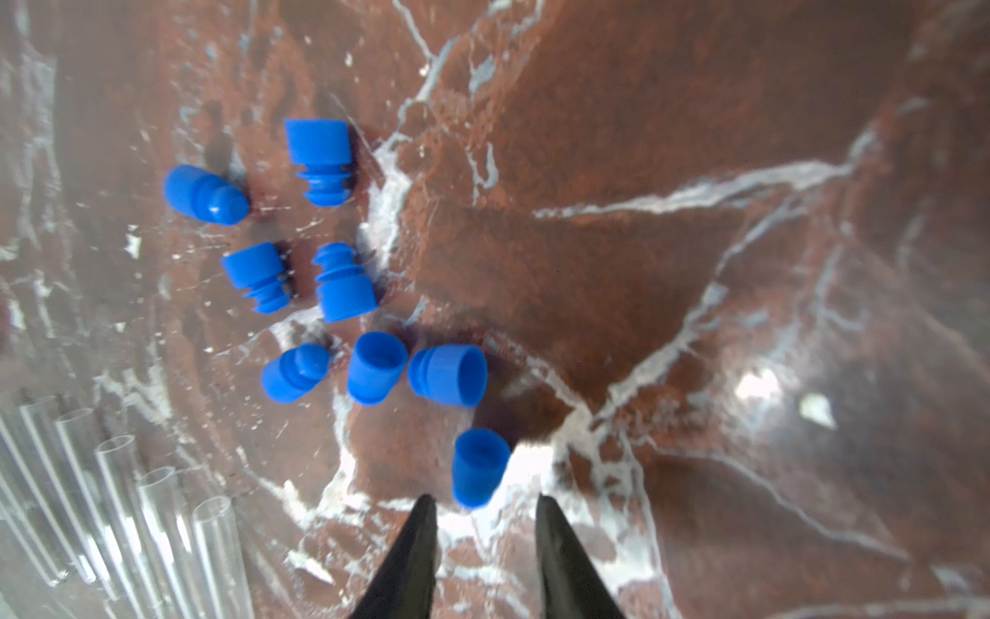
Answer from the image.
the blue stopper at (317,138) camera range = 89 mm.
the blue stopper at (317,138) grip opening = 13 mm.
